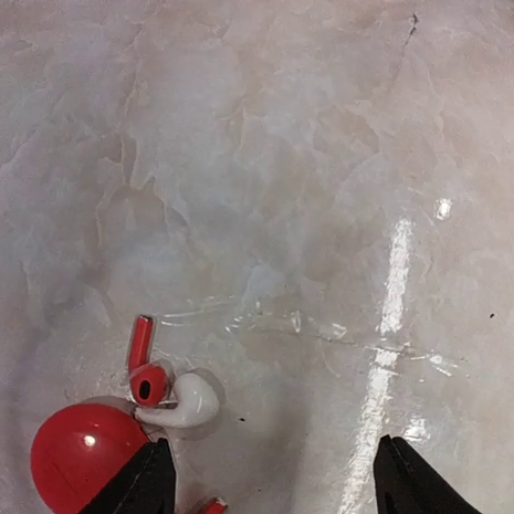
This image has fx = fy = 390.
Question: Pushed sideways the long way to the frame's border, which border does the red earbud seen at column 148, row 378 hit, right or left?
Answer: right

Question: Taking rightward in the camera view as positive, is the sideways position of the red earbud seen at column 148, row 378 minus that of the gripper positive or negative?
Answer: negative

